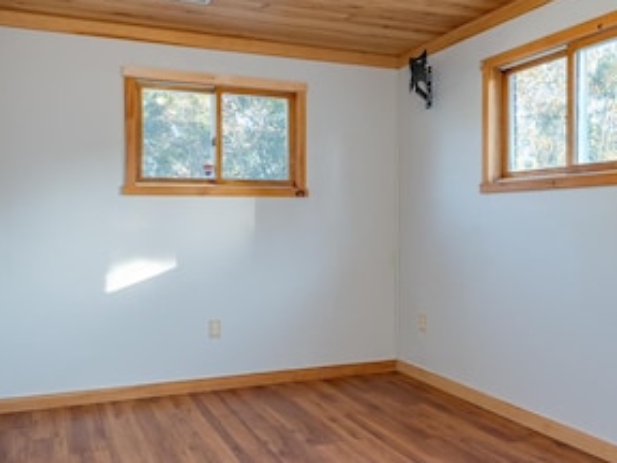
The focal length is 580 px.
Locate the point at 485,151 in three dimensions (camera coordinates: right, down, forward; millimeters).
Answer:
(1046, -480, 3499)

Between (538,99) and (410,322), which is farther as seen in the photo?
(410,322)

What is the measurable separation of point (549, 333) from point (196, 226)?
7.12ft

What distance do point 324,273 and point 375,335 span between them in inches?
24.8

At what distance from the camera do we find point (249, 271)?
3.91 meters

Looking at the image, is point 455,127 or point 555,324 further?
point 455,127

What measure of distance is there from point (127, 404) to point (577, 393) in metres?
2.51

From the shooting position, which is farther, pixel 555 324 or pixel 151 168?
pixel 151 168

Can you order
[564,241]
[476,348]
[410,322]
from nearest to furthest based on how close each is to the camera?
1. [564,241]
2. [476,348]
3. [410,322]

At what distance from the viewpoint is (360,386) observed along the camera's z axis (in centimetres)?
394

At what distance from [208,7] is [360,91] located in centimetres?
136

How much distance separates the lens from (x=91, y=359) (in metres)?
3.50

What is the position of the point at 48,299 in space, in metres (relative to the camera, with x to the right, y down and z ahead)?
(-1.55, 0.40, 3.40)

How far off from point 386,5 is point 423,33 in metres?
0.61

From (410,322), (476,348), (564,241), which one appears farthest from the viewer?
(410,322)

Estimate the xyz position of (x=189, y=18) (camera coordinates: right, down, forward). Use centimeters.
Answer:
(-72, -128, 346)

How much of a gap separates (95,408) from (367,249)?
2.11 meters

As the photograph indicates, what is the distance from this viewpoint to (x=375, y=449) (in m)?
2.87

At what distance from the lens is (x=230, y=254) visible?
3.85 meters

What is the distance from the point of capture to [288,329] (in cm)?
404

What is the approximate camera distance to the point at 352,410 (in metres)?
3.44

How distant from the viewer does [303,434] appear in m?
3.06

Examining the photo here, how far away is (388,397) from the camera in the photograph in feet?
12.2
